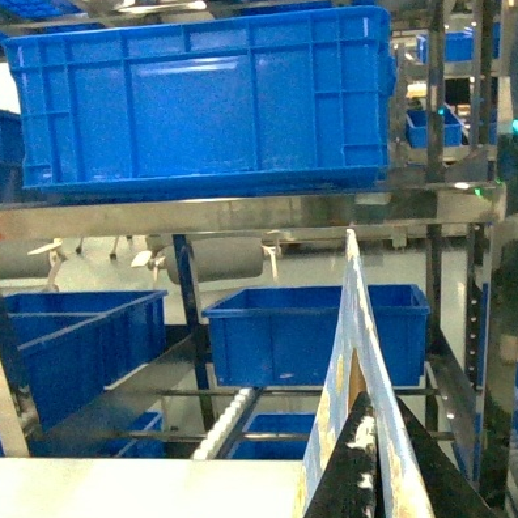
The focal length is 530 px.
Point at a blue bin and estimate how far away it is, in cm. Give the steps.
Location: (279, 107)
Opposite edges: (24, 128), (390, 93)
Size in the image = sqrt((390 - 24)^2 + (128 - 93)^2) = 368 px
Actual size ≈ 40.4 cm
Distance from the camera = focal length * actual size / size in the image = 530 * 40.4 / 368 = 58.2 cm
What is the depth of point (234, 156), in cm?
55.7
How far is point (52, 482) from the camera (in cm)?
67.2
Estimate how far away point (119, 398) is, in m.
1.00
